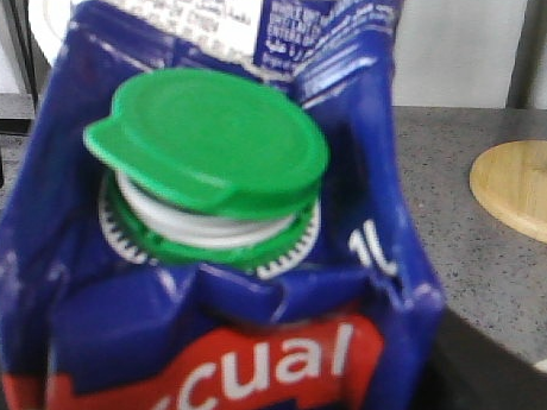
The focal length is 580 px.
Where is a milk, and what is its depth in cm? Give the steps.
Location: (217, 281)
Edge pixels: (0, 218), (410, 218)
Size in pixels = 410 - 0 = 410 px
Actual size ≈ 4.7 cm
Distance = focal length · actual size / size in pixels = 580 · 4.7 / 410 = 6.6 cm
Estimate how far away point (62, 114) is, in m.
0.080
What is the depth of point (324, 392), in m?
0.079
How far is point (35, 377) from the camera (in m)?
0.063
